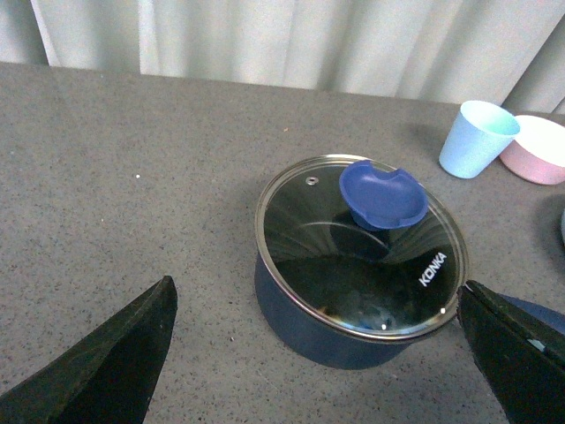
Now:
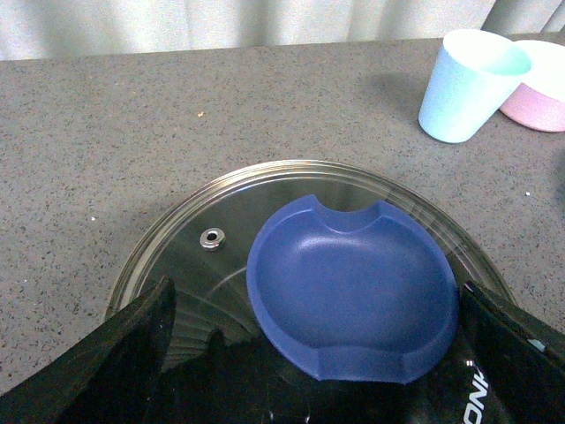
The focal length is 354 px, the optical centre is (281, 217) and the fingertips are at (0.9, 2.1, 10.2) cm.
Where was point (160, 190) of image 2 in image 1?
[257, 171]
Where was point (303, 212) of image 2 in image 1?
[363, 166]
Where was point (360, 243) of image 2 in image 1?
[388, 184]
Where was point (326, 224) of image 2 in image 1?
[374, 174]
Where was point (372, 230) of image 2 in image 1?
[394, 180]
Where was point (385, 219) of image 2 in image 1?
[397, 177]
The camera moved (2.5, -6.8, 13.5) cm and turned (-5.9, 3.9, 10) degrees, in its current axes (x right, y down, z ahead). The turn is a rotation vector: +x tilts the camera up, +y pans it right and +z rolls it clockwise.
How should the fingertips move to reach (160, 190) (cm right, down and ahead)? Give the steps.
In image 1: (257, 171)
Lens distortion: small
Corrected for the turn = (257, 171) rotated by (5.9, -3.9, -10) degrees = (221, 140)
Disparity in x = 221 − 160 = 61 px
Pixels from centre = 221 − 281 = -60 px
Depth = (focal length × move right − pixels from centre × move ahead) ÷ disparity = (354 × 2.5 − (-60) × 13.5) ÷ 61 = (885 − (-810)) ÷ 61 = 1695 ÷ 61 = 27.8 cm
Right of the camera = (x − centre x) × depth ÷ focal length = (160 − 281) × 27.8 ÷ 354 = -9.5 cm
Down from the camera = (y − centre y) × depth ÷ focal length = (190 − 217) × 27.8 ÷ 354 = -2.1 cm
From the fingertips = (right, down, depth) − fingertips = (-9.5, -2.1, 27.8) − (0.9, 2.1, 10.2) = (-10.4, -4.2, 17.6) cm
Between the fingers? no
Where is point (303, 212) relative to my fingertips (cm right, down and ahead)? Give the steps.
In image 1: (363, 166)
Lens distortion: small
Corrected for the turn = (363, 166) rotated by (5.9, -3.9, -10) degrees = (326, 118)
Disparity in y = 118 − 212 = -94 px
Pixels from centre = 118 − 217 = -99 px
Depth = (focal length × move down − pixels from centre × move ahead) ÷ disparity = (354 × (-6.8) − (-99) × 13.5) ÷ (-94) = (-2407.2 − (-1336.5)) ÷ (-94) = -1070.7 ÷ (-94) = 11.4 cm
Right of the camera = (x − centre x) × depth ÷ focal length = (303 − 281) × 11.4 ÷ 354 = 0.7 cm
Down from the camera = (y − centre y) × depth ÷ focal length = (212 − 217) × 11.4 ÷ 354 = -0.2 cm
From the fingertips = (right, down, depth) − fingertips = (0.7, -0.2, 11.4) − (0.9, 2.1, 10.2) = (-0.2, -2.3, 1.2) cm
Between the fingers? no
